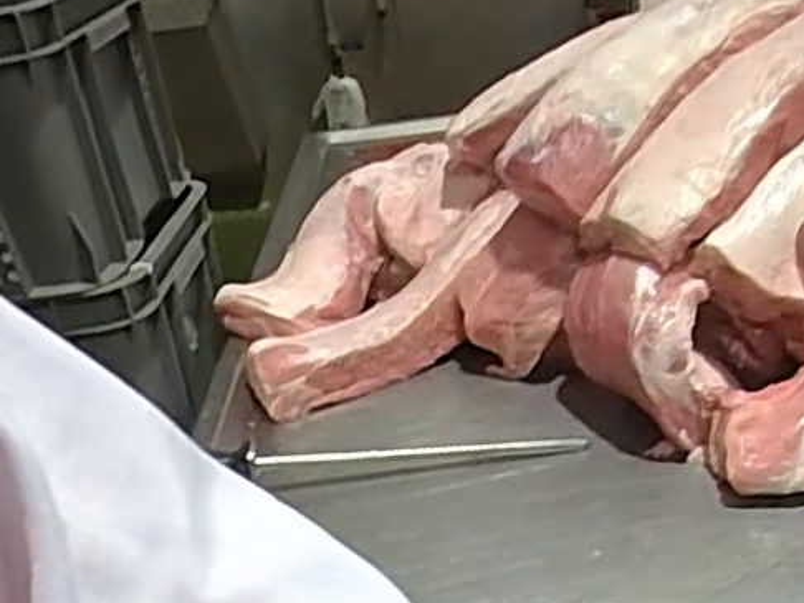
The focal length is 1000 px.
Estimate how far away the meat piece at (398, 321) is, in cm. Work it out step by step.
Edge pixels: (246, 373), (518, 205)
Physical size ~ 34.9 cm
Size in pixels = sqrt((518 - 246)**2 + (373 - 205)**2) = 320 px
Depth = focal length * physical size / size in pixels = 1000 * 34.9 / 320 = 109.1 cm
